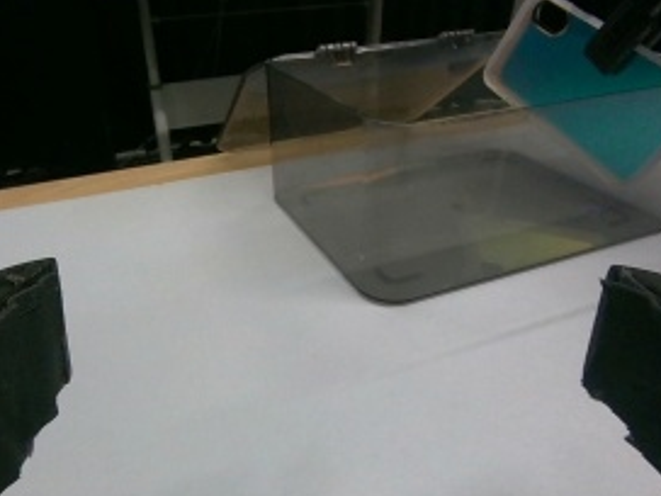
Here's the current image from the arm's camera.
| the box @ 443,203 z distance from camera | 10 inches. |
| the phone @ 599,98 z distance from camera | 11 inches. |
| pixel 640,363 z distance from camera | 3 inches. |
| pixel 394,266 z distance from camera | 11 inches. |
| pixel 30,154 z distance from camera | 65 inches. |
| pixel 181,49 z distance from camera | 66 inches. |
